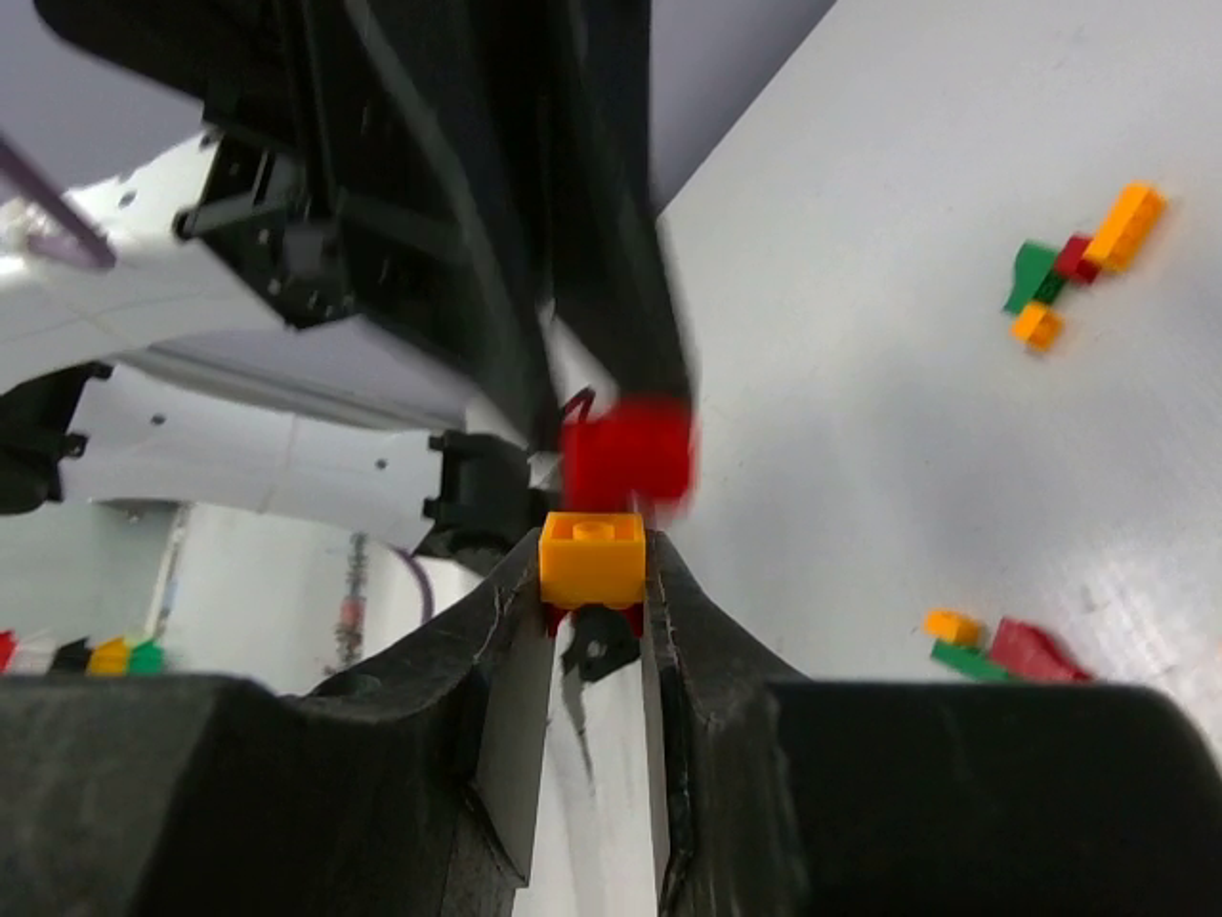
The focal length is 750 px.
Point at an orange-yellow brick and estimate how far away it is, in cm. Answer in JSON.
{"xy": [592, 554], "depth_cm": 11.6}
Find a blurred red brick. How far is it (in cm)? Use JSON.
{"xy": [627, 457], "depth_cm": 10.6}
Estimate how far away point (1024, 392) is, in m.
0.33
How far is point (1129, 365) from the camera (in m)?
0.29
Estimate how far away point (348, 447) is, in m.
0.46
